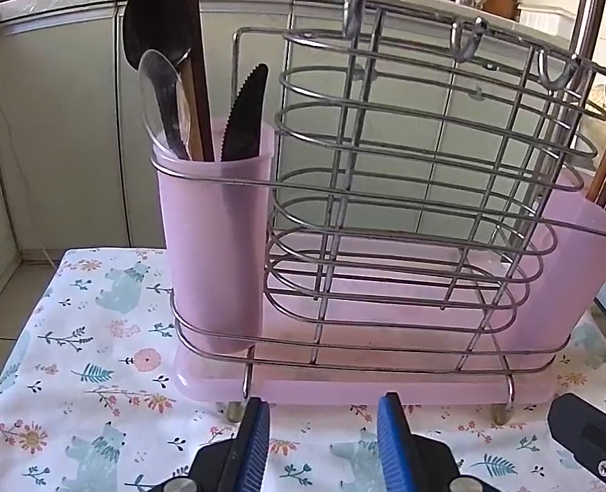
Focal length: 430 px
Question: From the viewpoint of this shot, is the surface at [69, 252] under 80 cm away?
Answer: Yes

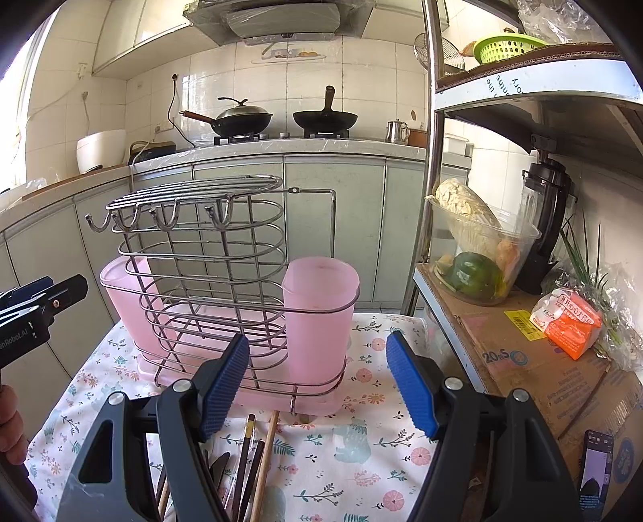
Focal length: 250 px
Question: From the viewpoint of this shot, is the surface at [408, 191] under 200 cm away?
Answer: Yes

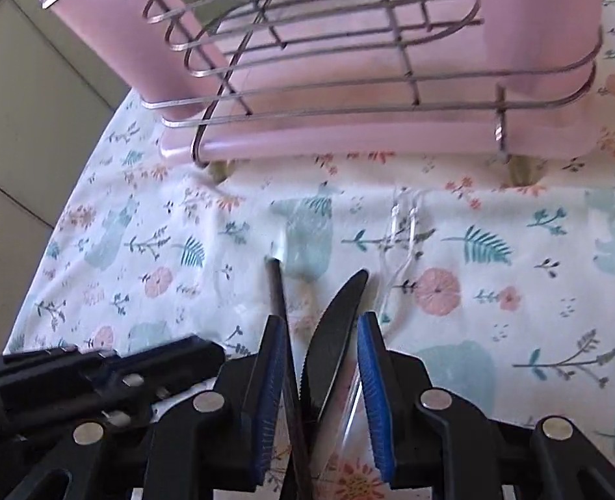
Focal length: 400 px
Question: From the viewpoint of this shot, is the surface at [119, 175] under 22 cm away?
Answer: No

